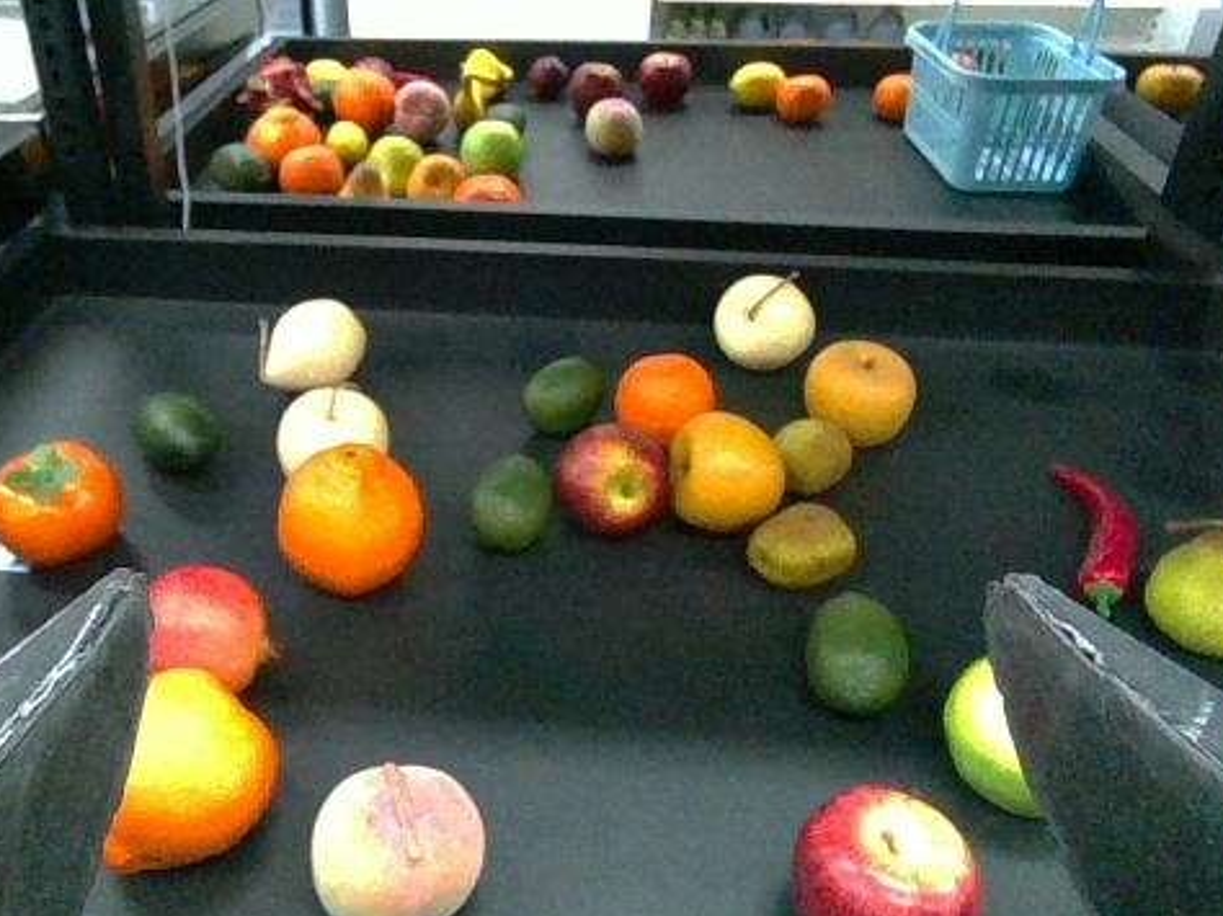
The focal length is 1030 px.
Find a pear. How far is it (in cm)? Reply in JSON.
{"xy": [1216, 587], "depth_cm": 62.3}
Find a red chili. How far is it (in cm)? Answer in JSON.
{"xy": [1097, 527], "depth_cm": 71.4}
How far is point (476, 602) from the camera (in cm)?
68.7
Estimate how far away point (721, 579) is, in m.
0.701
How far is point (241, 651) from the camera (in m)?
0.592
